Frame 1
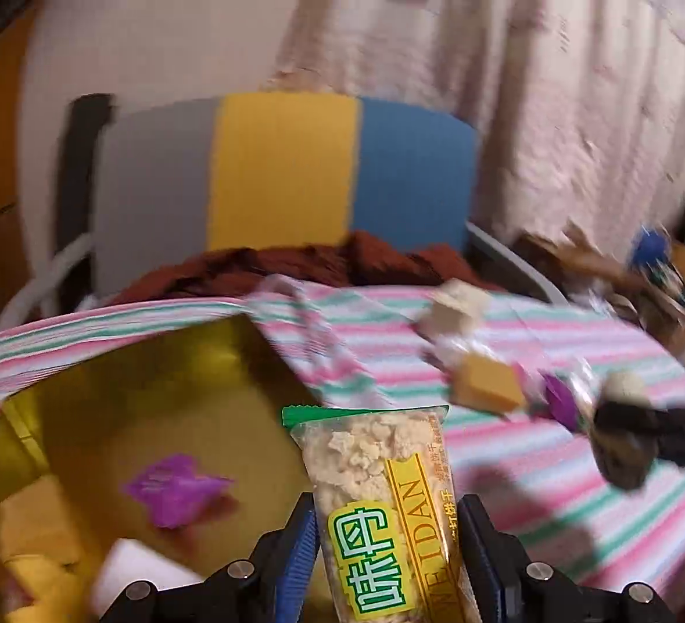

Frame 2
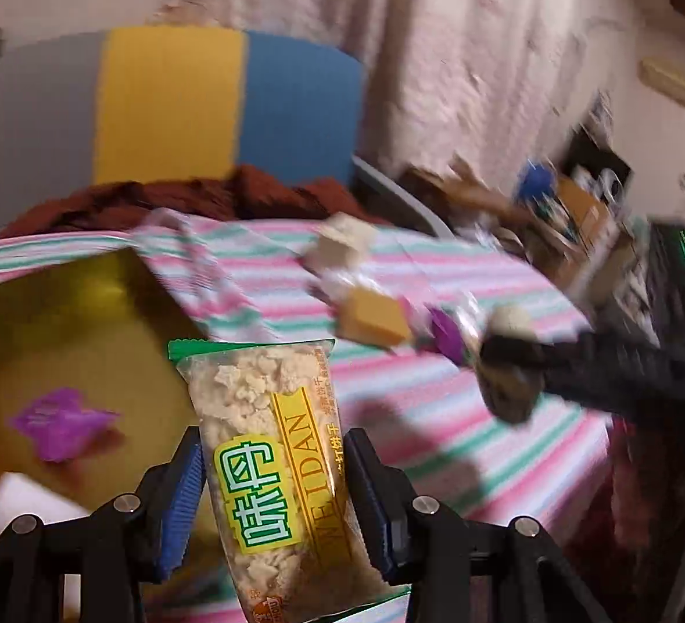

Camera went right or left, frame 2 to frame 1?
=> left
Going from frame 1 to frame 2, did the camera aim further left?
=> no
